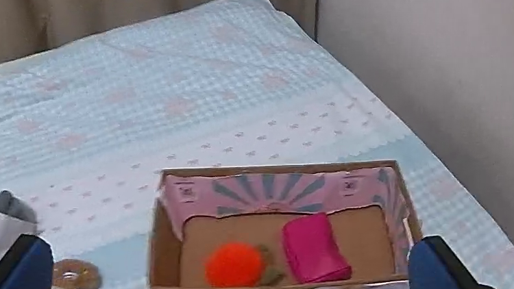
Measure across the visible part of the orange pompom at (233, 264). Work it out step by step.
Physical span ≈ 8.0 cm
Opposite edges: (203, 266), (265, 263)
Span in pixels = √((265 - 203)² + (266 - 263)²) = 62 px
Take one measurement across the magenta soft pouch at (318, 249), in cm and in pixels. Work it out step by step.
Physical span ≈ 7.2 cm
Opposite edges: (286, 261), (337, 243)
Span in pixels = √((337 - 286)² + (261 - 243)²) = 54 px
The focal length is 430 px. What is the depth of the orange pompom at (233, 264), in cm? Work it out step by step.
Depth = focal length × physical span / span in pixels = 430 × 8.0 / 62 = 55.5 cm
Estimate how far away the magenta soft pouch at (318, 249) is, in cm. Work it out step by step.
Depth = focal length × physical span / span in pixels = 430 × 7.2 / 54 = 57.3 cm
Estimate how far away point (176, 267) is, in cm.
54.6
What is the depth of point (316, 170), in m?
0.567
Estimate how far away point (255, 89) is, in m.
0.849
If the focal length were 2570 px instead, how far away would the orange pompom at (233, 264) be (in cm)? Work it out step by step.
Depth = focal length × physical span / span in pixels = 2570 × 8.0 / 62 = 331.6 cm
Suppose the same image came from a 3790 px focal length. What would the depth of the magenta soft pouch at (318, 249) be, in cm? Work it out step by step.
Depth = focal length × physical span / span in pixels = 3790 × 7.2 / 54 = 505.3 cm
